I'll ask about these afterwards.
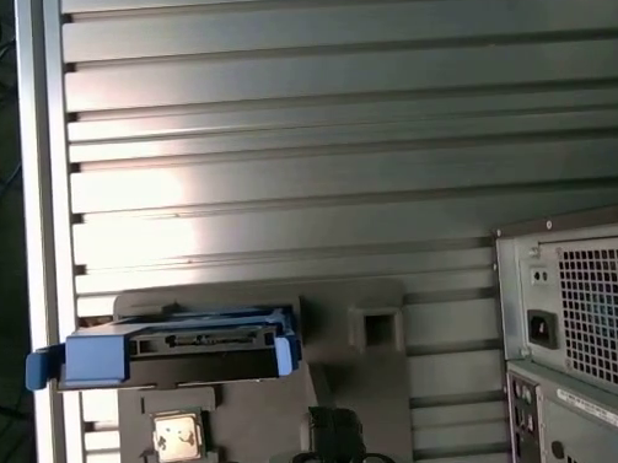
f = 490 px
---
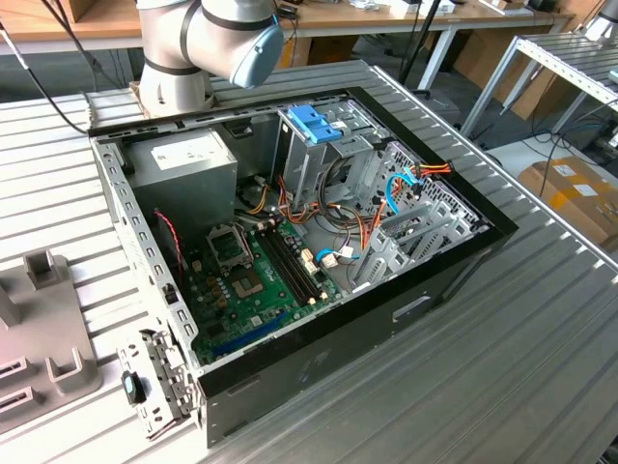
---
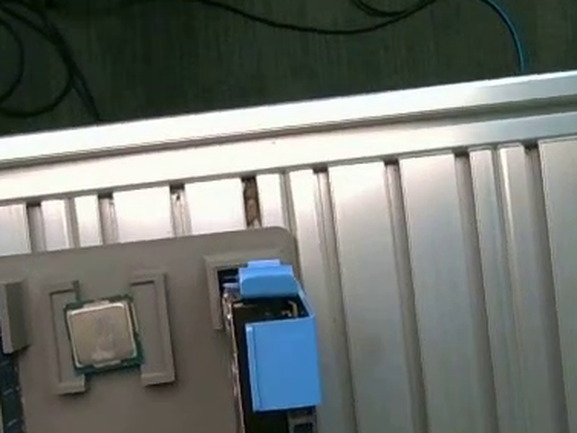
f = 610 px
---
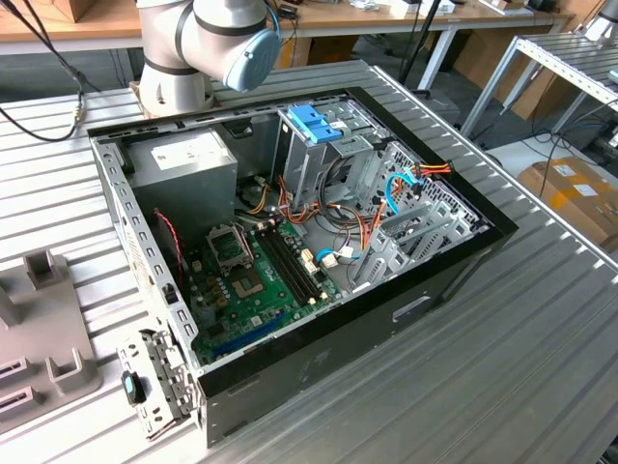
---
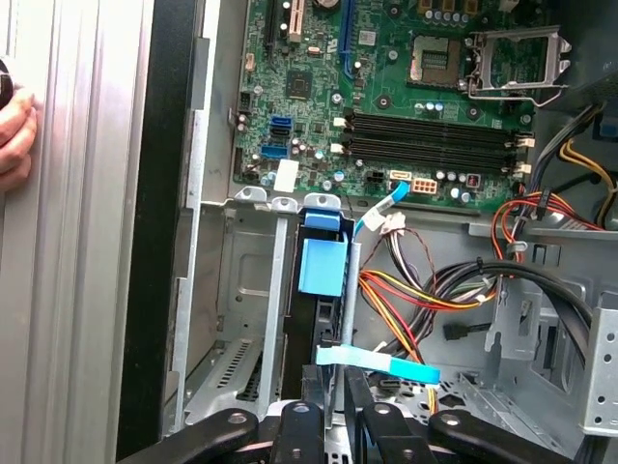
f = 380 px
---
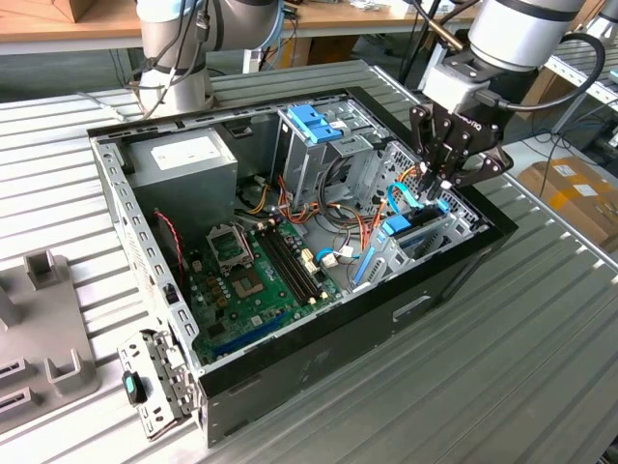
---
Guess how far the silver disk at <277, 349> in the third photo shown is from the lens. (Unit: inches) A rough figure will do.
7 inches

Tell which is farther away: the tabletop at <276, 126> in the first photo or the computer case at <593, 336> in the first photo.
the tabletop

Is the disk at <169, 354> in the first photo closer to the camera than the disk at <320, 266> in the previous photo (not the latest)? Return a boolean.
false

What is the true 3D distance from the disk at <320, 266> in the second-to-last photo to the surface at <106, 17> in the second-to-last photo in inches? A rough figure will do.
13 inches

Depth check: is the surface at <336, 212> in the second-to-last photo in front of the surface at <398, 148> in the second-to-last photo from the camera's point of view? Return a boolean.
true

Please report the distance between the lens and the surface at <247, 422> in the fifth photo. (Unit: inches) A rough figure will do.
4 inches

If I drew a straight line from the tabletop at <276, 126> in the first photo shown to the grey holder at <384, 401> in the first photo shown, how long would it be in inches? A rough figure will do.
9 inches

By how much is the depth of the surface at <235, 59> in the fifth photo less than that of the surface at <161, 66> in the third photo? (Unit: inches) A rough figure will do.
35 inches

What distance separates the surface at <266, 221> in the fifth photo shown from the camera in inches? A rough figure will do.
13 inches

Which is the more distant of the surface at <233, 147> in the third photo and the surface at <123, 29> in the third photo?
the surface at <123, 29> in the third photo

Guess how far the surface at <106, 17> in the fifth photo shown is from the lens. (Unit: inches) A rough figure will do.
13 inches

